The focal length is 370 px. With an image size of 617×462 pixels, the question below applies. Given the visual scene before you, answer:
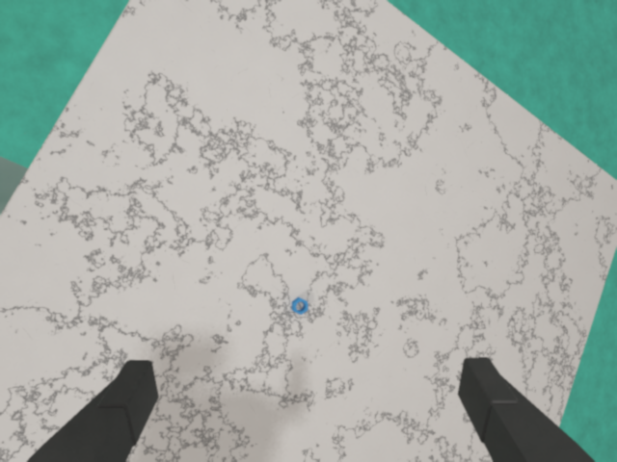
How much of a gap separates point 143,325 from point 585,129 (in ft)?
6.11

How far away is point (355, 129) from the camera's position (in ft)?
1.43

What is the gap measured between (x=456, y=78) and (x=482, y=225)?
19.6 centimetres

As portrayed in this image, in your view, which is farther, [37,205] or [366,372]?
[366,372]

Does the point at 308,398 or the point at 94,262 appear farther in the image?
the point at 308,398

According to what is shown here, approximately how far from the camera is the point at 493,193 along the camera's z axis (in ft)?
1.65

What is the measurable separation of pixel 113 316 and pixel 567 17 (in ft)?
6.46

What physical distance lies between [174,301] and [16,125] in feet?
2.82

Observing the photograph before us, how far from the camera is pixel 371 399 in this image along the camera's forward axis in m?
0.44

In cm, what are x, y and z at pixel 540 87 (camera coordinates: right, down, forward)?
(92.3, -57.4, 147.9)

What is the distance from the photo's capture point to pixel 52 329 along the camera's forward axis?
1.098 feet

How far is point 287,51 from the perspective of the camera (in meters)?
0.41

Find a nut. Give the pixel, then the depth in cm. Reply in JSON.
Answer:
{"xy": [303, 309], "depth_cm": 40.7}

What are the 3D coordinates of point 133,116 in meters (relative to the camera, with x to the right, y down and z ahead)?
(-0.168, -0.110, 0.358)

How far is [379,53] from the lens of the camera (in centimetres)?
44.6

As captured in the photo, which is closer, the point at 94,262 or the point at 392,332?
the point at 94,262

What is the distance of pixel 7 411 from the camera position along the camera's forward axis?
0.32 m

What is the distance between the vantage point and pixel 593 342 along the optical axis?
156.7 cm
